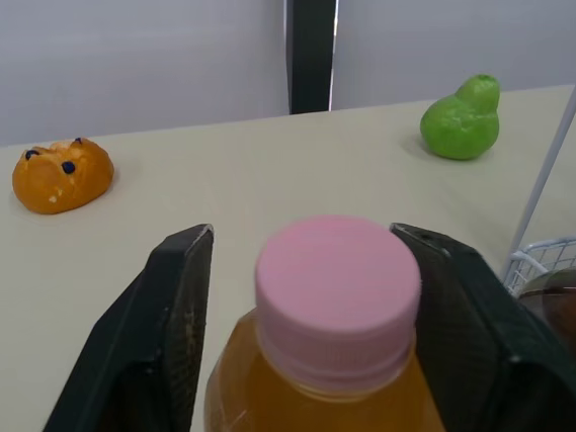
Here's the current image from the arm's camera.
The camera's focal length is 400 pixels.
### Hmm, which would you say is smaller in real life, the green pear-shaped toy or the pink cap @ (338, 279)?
pink cap

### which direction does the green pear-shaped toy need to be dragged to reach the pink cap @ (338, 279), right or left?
left

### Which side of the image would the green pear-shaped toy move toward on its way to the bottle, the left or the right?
left

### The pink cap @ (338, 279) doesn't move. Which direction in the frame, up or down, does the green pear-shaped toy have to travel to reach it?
down

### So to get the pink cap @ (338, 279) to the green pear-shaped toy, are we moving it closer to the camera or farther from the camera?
farther

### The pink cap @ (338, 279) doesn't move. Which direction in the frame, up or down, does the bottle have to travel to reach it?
up

